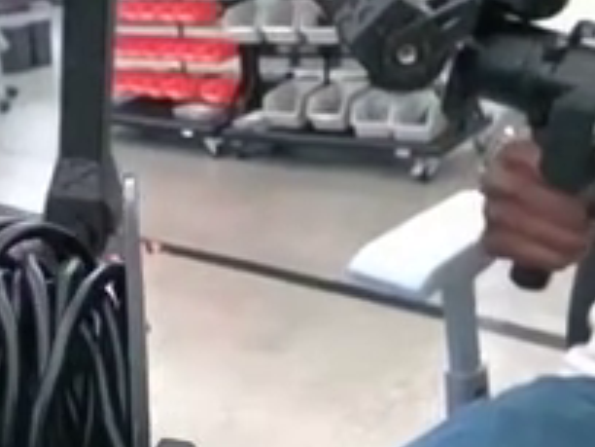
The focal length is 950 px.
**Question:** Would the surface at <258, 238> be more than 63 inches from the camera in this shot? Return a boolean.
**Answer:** true

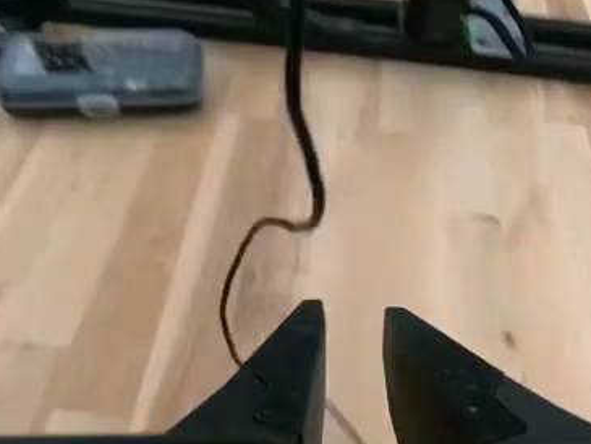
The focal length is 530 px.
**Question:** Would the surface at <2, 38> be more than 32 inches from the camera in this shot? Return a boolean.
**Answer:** false

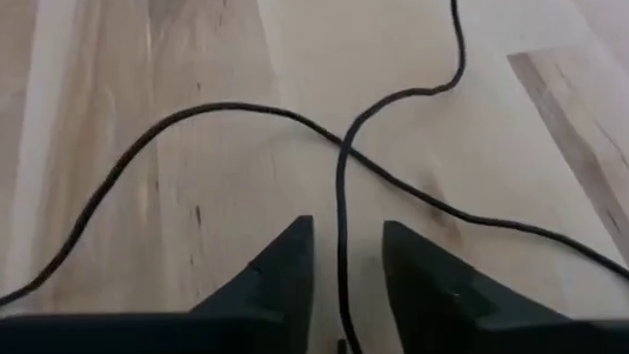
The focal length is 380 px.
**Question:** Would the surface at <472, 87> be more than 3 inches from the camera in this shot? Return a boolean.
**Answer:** true

